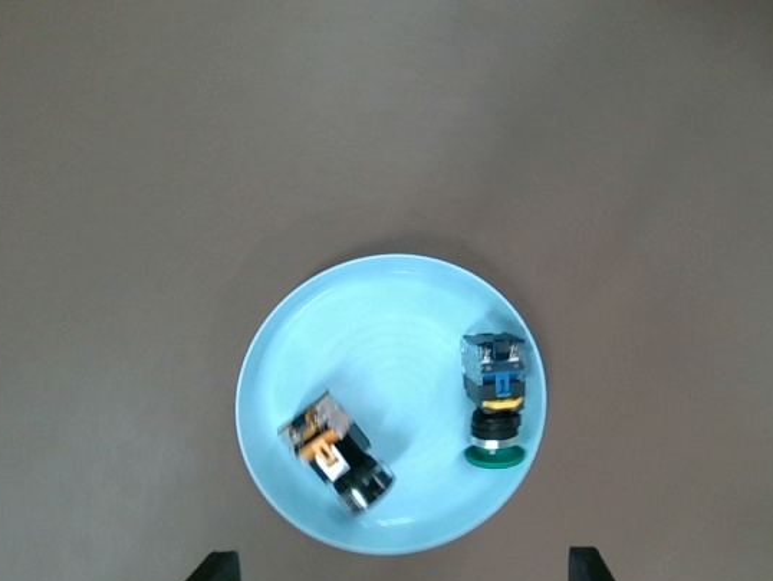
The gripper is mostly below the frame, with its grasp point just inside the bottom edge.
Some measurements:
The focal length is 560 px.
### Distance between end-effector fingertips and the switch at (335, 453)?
15.3 centimeters

